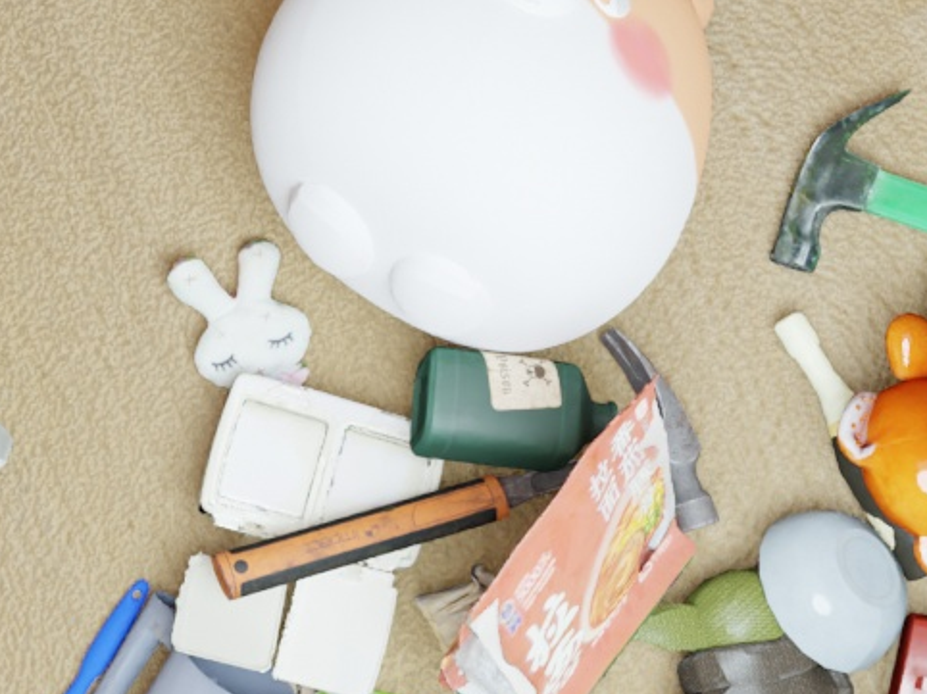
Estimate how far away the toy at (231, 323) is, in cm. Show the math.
Opposite edges: (251, 241), (300, 385)
True size: about 9.8 cm
Size in pixels = sqrt((300 - 251)^2 + (385 - 241)^2) = 152 px
Focal length: about 1760 px
Depth = focal length * true size / size in pixels = 1760 * 9.8 / 152 = 113.5 cm
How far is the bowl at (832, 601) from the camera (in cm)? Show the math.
Opposite edges: (834, 511), (834, 671)
True size: about 9.8 cm
Size in pixels = 671 - 511 = 160 px
Depth = focal length * true size / size in pixels = 1760 * 9.8 / 160 = 107.8 cm
